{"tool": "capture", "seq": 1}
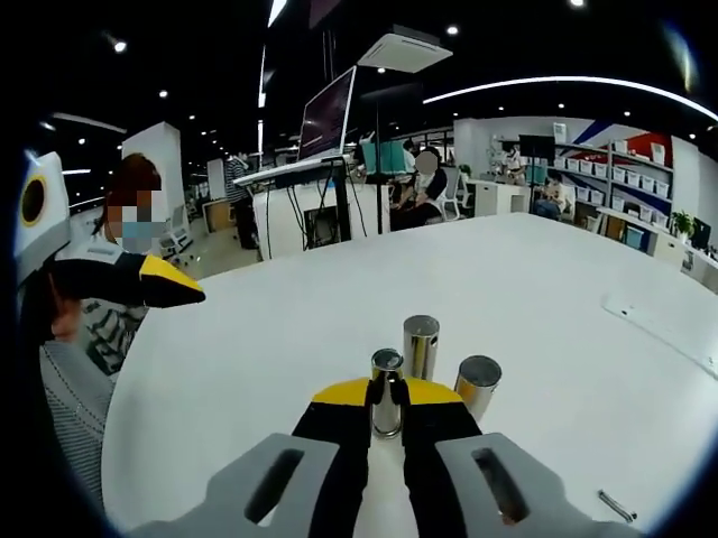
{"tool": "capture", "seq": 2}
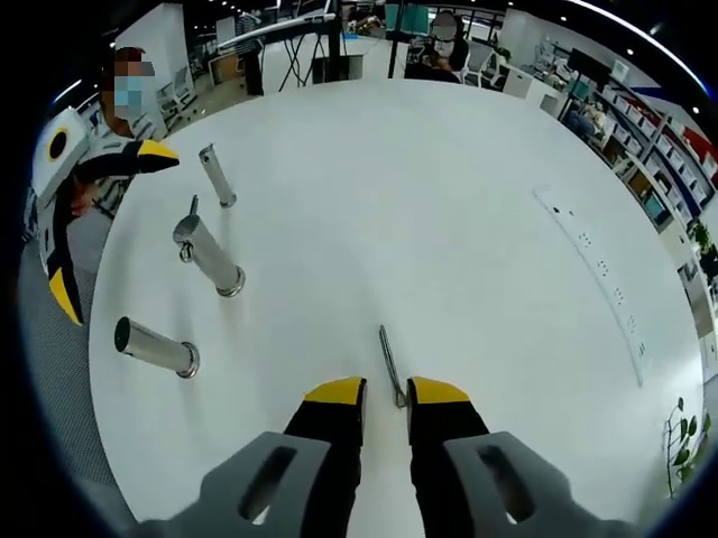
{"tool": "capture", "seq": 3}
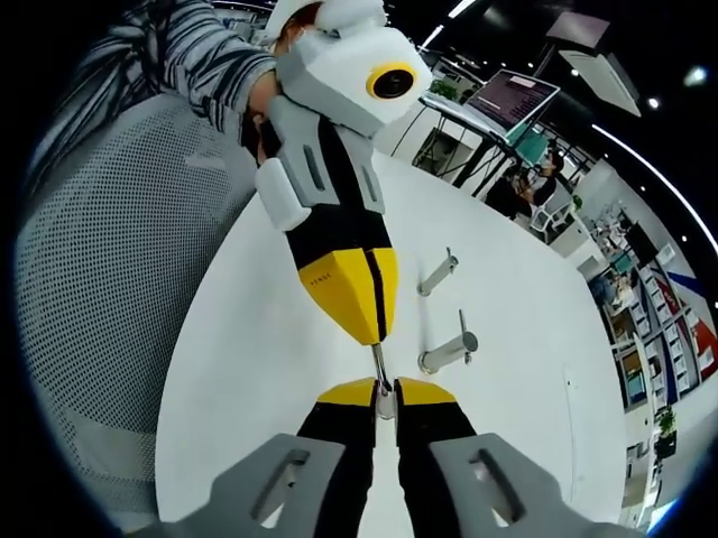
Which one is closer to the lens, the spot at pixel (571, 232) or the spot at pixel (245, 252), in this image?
spot at pixel (245, 252)

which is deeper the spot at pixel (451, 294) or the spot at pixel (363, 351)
spot at pixel (451, 294)

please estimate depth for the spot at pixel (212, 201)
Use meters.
0.218

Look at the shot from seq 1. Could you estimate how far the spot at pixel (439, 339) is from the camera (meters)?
0.201

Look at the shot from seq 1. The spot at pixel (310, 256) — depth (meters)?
0.418

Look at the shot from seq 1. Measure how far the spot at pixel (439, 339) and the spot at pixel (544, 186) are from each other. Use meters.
4.142

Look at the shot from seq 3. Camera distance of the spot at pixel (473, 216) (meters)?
0.487

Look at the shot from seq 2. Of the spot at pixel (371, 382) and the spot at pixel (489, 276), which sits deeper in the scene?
spot at pixel (489, 276)

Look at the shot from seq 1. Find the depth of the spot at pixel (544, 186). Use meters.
2.948

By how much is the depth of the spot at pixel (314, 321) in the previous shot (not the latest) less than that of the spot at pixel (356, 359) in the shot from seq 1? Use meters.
0.041

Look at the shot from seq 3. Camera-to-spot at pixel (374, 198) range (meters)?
0.140

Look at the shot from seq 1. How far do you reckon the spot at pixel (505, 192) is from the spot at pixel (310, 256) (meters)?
3.280

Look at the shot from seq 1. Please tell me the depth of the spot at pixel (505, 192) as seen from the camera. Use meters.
2.815

